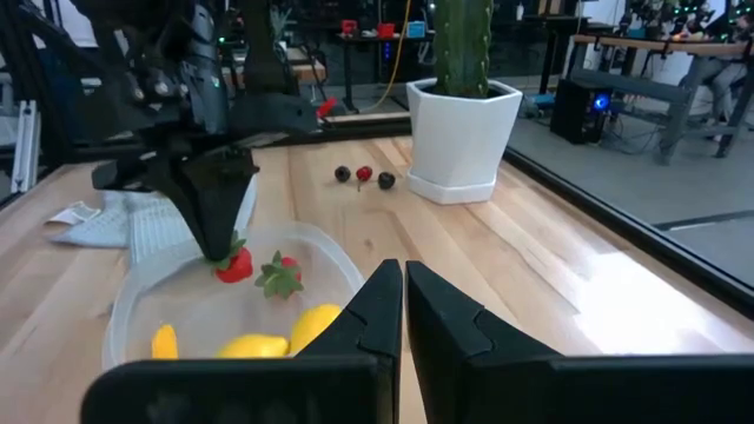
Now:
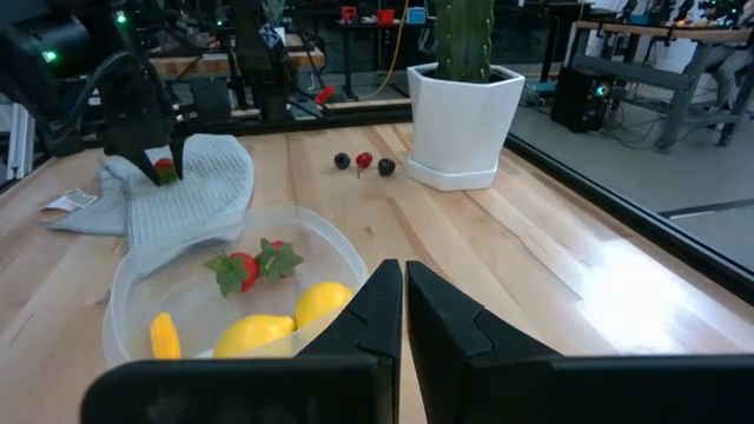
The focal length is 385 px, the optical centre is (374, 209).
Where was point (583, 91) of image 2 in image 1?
[582, 103]
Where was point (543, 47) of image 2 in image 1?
[542, 60]
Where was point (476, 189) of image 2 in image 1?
[475, 202]
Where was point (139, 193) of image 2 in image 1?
[142, 206]
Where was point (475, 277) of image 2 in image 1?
[474, 290]
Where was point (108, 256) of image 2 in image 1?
[111, 269]
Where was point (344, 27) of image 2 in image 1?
[345, 41]
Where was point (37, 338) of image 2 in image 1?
[39, 352]
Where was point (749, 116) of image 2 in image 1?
[747, 127]
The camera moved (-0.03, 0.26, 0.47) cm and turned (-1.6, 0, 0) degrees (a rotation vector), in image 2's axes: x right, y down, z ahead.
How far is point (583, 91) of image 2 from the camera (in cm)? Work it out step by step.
Same point in image 1: (582, 103)
Lens distortion: small
Without the rotation = (582, 103) rotated by (1.6, 0, 0) degrees = (584, 91)
Disparity in x = 584 − 583 = 1 px, too small to triangulate
Estimated depth ≈ 297.1 cm
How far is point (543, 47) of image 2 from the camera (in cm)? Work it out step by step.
Same point in image 1: (542, 60)
Lens distortion: small
Without the rotation = (542, 60) rotated by (1.6, 0, 0) degrees = (544, 48)
Disparity in x = 544 − 543 = 1 px, too small to triangulate
Estimated depth ≈ 401.0 cm
